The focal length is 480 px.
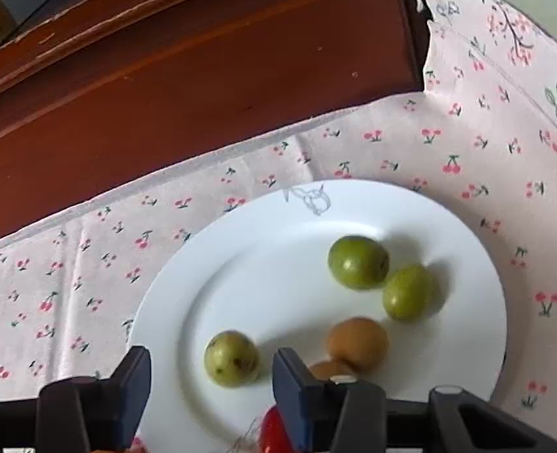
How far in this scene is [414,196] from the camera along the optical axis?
0.28 m

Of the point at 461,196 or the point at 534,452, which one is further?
the point at 461,196

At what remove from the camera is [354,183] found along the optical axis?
302mm

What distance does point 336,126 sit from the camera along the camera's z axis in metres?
0.37

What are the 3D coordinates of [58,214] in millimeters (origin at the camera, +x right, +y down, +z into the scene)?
(-188, -11, 384)

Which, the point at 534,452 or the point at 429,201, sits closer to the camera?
the point at 534,452

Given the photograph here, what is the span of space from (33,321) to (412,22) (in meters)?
0.37

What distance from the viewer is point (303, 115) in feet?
1.24

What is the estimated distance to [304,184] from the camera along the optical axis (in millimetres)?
315

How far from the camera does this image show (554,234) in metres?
0.25

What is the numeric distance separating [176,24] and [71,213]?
0.19 meters

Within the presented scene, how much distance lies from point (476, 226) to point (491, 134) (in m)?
0.08

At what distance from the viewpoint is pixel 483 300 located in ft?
0.73

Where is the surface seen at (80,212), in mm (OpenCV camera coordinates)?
(-167, -13, 386)

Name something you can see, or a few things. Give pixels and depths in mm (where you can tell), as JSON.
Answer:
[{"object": "white plate", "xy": [279, 276], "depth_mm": 282}, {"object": "red cherry tomato", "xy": [275, 435]}]

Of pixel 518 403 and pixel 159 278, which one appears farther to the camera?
pixel 159 278

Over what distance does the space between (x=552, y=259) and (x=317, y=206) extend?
0.15 m

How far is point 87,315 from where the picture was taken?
0.31 m
